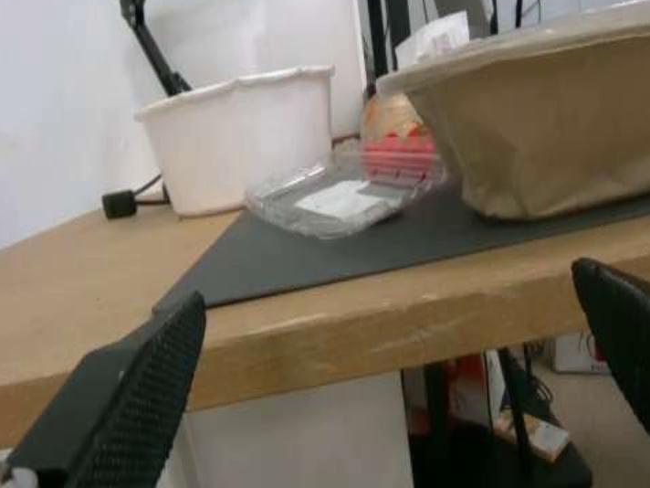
**Point to a white bowl.**
(239,142)

**Locate a beige bowl with one point.**
(587,110)

**When you look at this photo, can you tell me which of the two, the spot at (396,409) or the spot at (542,51), is positioned farther away from the camera that took it?**
That's the spot at (396,409).

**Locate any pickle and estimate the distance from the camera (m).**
I can't tell, because I don't see any pickle.

